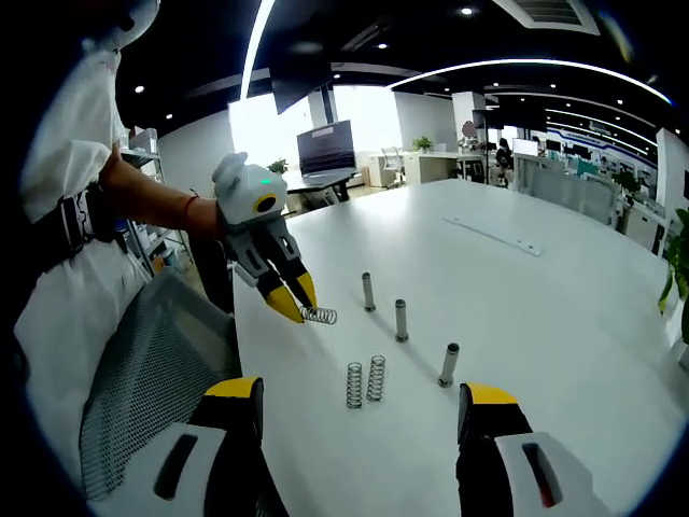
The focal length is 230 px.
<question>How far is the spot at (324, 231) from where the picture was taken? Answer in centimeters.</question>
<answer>~64.6 centimeters</answer>
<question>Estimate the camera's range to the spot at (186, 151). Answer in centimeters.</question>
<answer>~274.7 centimeters</answer>
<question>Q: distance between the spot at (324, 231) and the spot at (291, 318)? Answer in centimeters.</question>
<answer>~43.8 centimeters</answer>
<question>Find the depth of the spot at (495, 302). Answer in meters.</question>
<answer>~0.299 meters</answer>
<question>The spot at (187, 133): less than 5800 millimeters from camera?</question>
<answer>Yes</answer>
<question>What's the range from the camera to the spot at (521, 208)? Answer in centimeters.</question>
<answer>~64.5 centimeters</answer>
